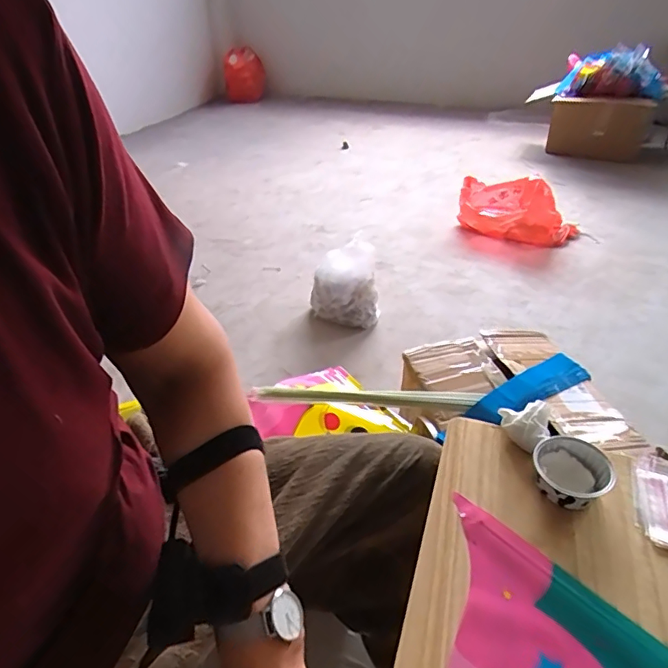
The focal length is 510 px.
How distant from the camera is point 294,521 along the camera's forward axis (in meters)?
0.530

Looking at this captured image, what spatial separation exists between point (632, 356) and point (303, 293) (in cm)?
113.2

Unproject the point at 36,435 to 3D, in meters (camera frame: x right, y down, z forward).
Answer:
(-0.141, 0.048, 0.242)

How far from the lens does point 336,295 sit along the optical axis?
5.710ft

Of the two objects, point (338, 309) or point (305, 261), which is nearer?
point (338, 309)

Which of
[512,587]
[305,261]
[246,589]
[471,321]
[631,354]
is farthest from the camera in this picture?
[305,261]

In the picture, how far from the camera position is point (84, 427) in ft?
0.914

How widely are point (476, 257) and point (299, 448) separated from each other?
188.5cm

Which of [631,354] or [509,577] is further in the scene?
[631,354]

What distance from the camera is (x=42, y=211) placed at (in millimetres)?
233

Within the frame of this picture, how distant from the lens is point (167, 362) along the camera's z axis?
39.2 cm

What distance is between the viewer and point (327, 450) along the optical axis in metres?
0.610

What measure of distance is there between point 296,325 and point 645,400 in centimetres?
111.3

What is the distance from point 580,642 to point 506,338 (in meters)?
0.743

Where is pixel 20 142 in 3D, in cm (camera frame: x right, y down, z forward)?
(-13.4, -8.2, 21.8)

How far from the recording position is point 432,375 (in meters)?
1.029

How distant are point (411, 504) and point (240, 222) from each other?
6.579 feet

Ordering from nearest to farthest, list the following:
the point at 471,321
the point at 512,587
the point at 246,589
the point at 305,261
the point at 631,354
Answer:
the point at 246,589 → the point at 512,587 → the point at 631,354 → the point at 471,321 → the point at 305,261

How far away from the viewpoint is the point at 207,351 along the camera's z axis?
387mm

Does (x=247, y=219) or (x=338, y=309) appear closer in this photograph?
(x=338, y=309)

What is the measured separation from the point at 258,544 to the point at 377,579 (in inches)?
13.36

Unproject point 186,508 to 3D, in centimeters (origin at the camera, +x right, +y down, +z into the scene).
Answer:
(-11.2, 13.3, 38.8)

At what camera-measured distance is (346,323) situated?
1768mm
